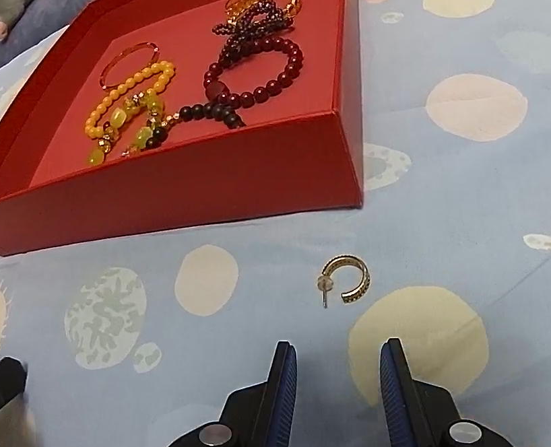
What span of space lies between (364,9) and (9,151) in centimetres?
26.3

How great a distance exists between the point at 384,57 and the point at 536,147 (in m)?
0.099

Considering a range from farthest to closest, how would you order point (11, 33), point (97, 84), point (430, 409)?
1. point (11, 33)
2. point (97, 84)
3. point (430, 409)

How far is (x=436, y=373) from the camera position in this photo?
11.7 cm

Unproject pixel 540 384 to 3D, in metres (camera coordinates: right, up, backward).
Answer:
(0.080, -0.049, -0.102)

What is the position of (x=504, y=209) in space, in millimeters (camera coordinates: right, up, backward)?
(85, 7, -140)

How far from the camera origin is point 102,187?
0.164 metres

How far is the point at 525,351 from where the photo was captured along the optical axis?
0.359ft

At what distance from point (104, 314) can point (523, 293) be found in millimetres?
174

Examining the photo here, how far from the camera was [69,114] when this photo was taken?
306mm

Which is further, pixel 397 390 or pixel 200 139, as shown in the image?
pixel 200 139

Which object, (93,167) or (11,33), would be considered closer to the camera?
(93,167)

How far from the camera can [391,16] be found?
23.5cm

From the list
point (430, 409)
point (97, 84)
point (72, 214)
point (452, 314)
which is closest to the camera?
point (430, 409)

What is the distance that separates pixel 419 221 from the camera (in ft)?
0.492

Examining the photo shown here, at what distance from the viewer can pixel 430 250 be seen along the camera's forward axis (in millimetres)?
142

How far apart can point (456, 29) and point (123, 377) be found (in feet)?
0.814

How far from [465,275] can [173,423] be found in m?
0.119

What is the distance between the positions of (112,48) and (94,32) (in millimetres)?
25

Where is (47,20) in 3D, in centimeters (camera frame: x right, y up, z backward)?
(-61.0, 52.9, -87.9)

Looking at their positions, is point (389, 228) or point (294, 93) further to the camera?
point (294, 93)

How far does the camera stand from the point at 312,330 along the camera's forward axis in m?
0.142

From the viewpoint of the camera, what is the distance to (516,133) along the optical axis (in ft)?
0.511
